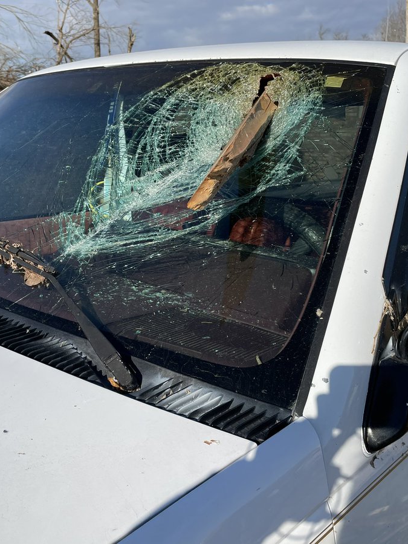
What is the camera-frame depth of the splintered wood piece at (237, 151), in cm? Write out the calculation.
Opposite edges: (272, 99), (196, 210)
Real span across the line of sight ≈ 34.5 cm
Span in the image = √((272 − 196)² + (210 − 99)²) = 135 px
Focal length ≈ 610 px
Depth = focal length × real span ÷ span in the image = 610 × 34.5 ÷ 135 = 155.9 cm
